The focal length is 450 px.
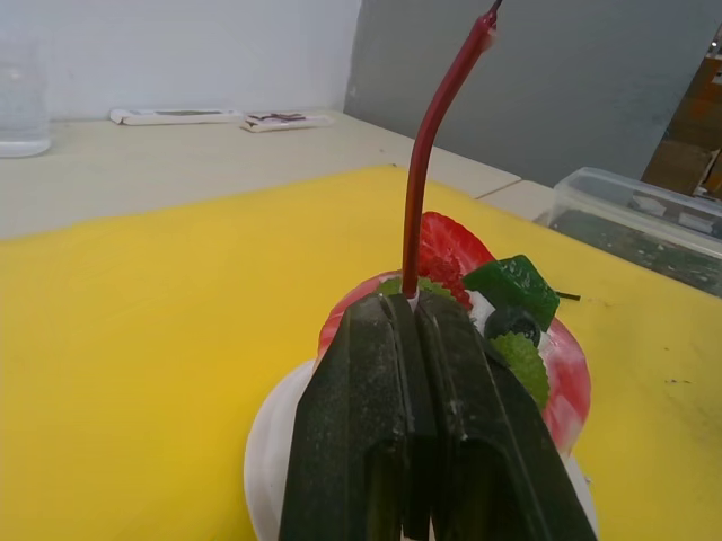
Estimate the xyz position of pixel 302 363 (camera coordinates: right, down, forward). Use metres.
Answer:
(-0.029, 0.046, 0.220)

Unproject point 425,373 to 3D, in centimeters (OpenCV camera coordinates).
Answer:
(0.9, 1.5, 6.6)

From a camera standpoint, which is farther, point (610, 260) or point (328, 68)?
point (328, 68)

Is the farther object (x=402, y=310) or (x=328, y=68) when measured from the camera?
(x=328, y=68)

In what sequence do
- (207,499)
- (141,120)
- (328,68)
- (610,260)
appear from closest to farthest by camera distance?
(207,499), (610,260), (141,120), (328,68)

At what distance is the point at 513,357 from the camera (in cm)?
10.1

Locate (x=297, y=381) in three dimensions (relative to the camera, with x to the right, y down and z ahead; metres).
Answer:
(-0.027, 0.046, 0.183)

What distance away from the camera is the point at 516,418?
0.199 feet

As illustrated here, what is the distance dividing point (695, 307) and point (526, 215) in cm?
19.9

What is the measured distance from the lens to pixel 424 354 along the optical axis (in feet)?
0.226

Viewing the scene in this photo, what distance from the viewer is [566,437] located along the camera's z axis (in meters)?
0.116

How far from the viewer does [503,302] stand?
117mm

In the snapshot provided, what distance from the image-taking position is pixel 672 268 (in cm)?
38.3

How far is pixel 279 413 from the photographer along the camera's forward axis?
0.553 ft

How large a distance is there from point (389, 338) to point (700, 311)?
1.233ft

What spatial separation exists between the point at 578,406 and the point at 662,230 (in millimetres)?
333

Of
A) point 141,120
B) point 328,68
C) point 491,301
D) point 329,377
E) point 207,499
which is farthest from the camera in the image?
point 328,68

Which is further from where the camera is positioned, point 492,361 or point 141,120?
point 141,120

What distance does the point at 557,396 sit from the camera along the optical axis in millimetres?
115

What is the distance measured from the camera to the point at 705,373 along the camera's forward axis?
0.883ft

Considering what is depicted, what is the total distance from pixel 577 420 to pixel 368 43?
0.850 meters
